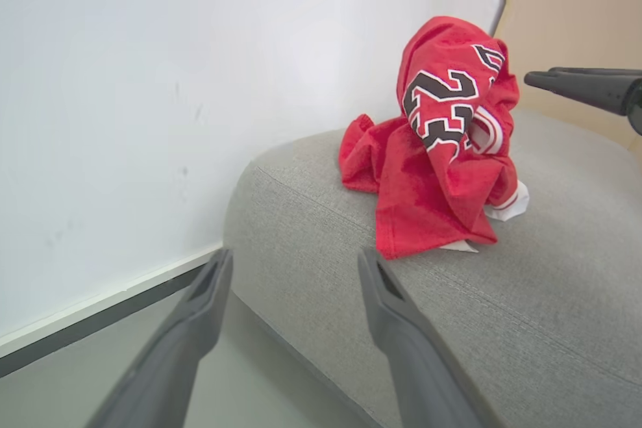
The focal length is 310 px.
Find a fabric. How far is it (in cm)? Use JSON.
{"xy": [415, 174], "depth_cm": 30.5}
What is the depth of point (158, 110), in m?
0.451
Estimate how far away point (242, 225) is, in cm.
45.1
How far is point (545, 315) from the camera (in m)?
0.270
